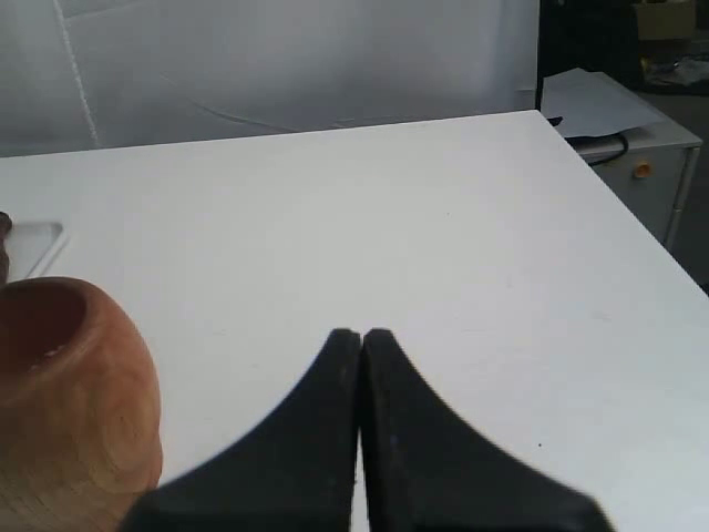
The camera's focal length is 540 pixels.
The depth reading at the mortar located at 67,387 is 0.223 meters.
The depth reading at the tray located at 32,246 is 0.507 meters.
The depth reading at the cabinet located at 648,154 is 0.828 meters.
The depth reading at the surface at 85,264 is 0.477 meters.
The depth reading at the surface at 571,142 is 0.849 meters.
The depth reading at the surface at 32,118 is 0.754 meters.
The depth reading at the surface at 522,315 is 0.385 meters.
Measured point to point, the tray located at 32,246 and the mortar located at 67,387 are 0.341 meters apart.
